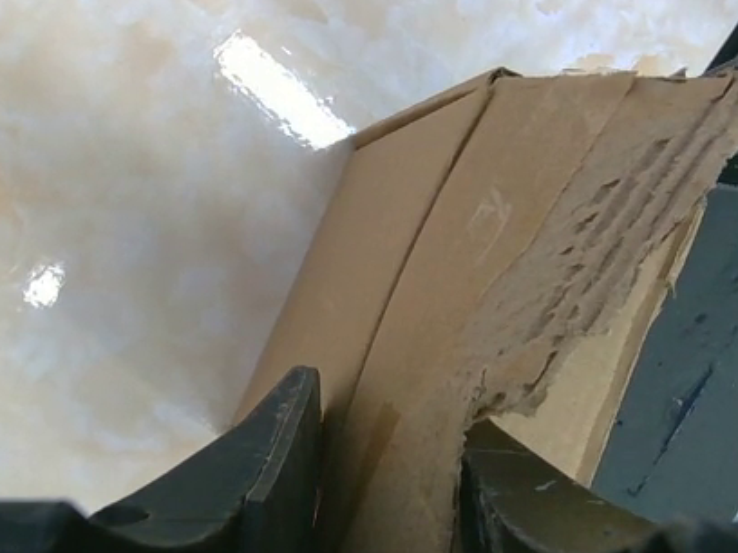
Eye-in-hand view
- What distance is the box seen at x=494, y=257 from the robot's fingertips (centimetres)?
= 4.5
